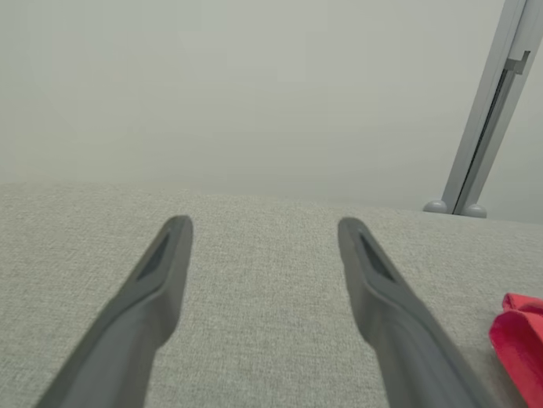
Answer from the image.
Query: What's the distance to the point at (255,52) from the camera position? Use a full sentence.
Result: The camera's distance to the point at (255,52) comes out to 60.9 cm.
Query: Tell me how far into the scene the point at (541,49) sits, measured from the camera. Use a full sentence.
Result: The depth of the point at (541,49) is 55.9 cm.
Query: Estimate, in the real 3D scene, the distance from the point at (392,296) to the point at (541,49). Use a full sentence.
Result: The point at (392,296) and the point at (541,49) are 66.4 cm apart.
Query: What distance is the point at (29,143) from the camera at? Use a full sentence.
Result: From where the picture was taken, the point at (29,143) is about 73.4 cm away.
Query: Can you tell how far the point at (57,347) is from the camera? Use a full sentence.
Result: The camera sees the point at (57,347) at a depth of 21.7 cm.
Query: Report the depth value at the point at (509,260). Use a full sentence.
Result: From the viewpoint of this photo, the point at (509,260) is 32.0 cm away.
